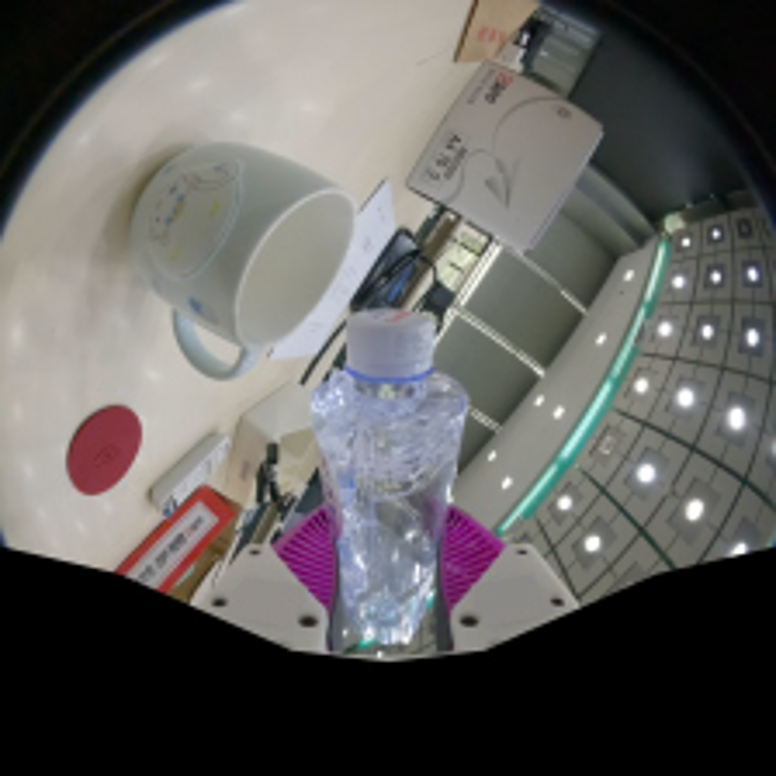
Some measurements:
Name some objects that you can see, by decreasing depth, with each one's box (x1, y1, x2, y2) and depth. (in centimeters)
black cable: [301, 249, 436, 385]; 62.0 cm
white cardboard box: [222, 381, 319, 506]; 44.8 cm
black cable: [256, 443, 281, 506]; 43.1 cm
white paper sheet: [270, 180, 395, 360]; 42.0 cm
red box: [114, 485, 239, 592]; 27.0 cm
white mug: [132, 142, 357, 381]; 7.9 cm

